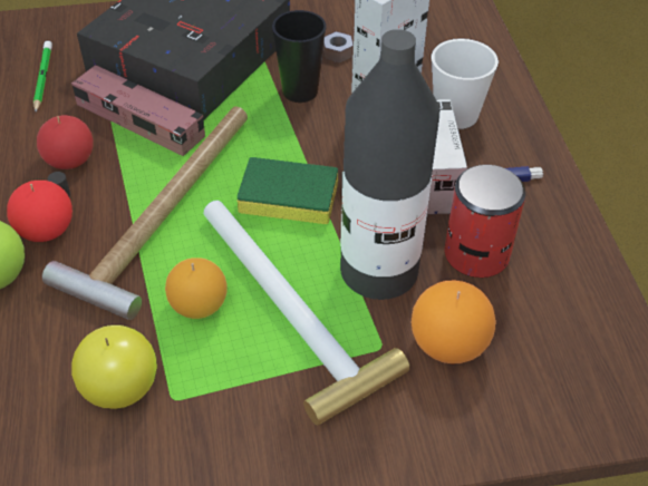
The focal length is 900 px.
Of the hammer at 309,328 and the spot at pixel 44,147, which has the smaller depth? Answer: Between the hammer at 309,328 and the spot at pixel 44,147, the one closer to the camera is the hammer at 309,328.
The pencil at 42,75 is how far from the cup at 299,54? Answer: The cup at 299,54 and the pencil at 42,75 sit about 0.362 m from each other.
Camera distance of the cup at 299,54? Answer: The camera is separated from the cup at 299,54 by 1.123 m.
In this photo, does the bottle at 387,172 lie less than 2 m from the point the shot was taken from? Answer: yes
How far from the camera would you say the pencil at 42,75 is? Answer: Relative to the camera, the pencil at 42,75 sits at a depth of 1.212 m.
